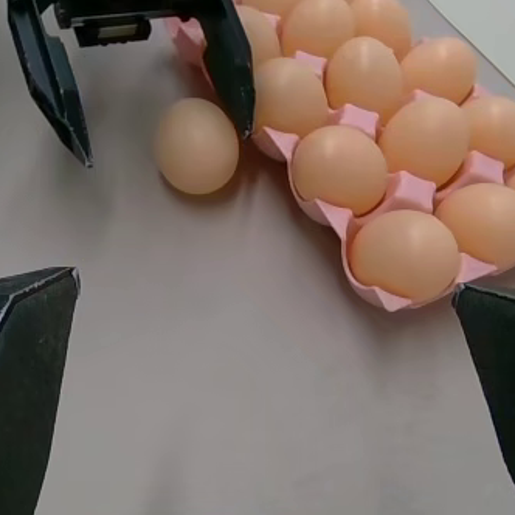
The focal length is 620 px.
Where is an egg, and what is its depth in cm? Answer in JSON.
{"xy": [338, 165], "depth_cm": 25.6}
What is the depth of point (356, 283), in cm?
24.5
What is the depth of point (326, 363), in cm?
23.4
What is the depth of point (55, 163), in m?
0.283
